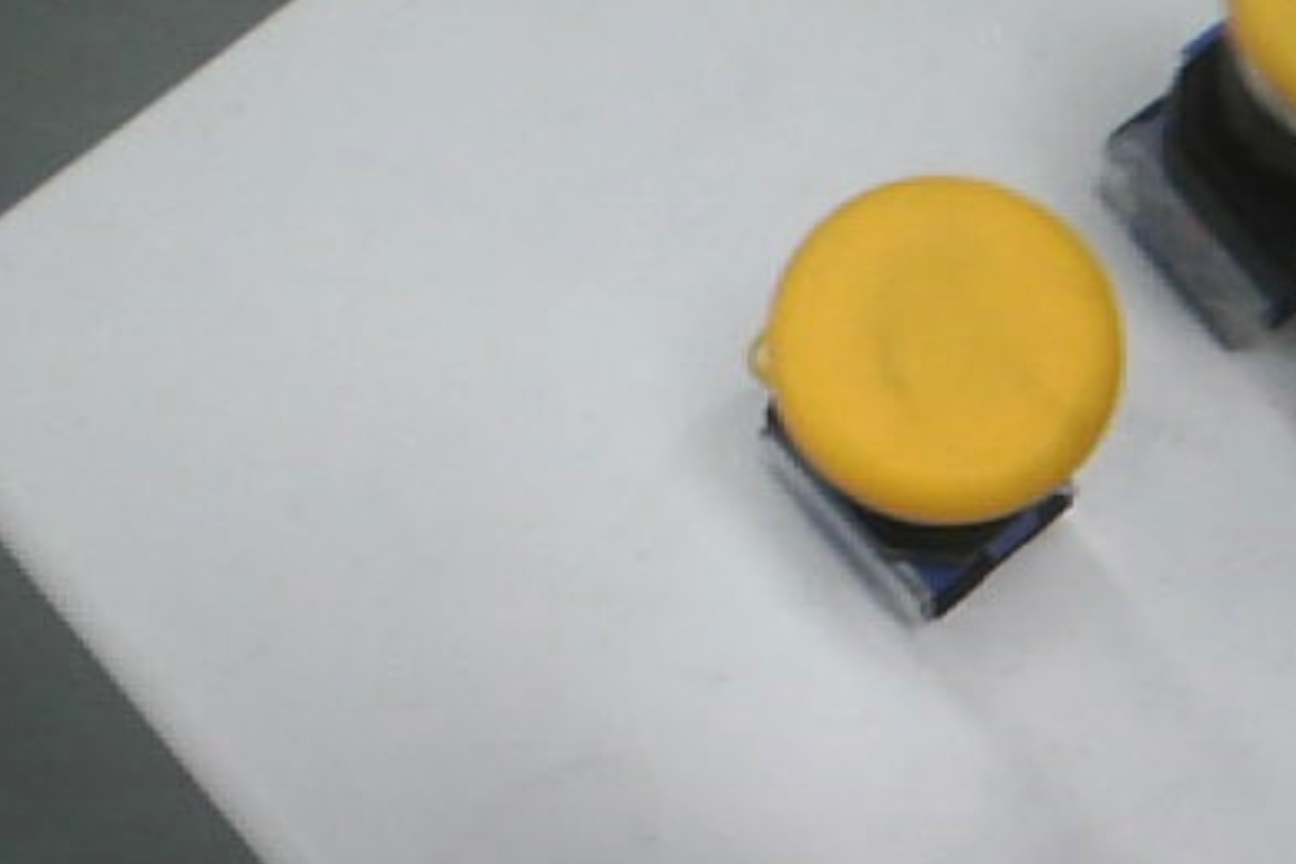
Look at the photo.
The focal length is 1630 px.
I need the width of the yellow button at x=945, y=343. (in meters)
0.037 m
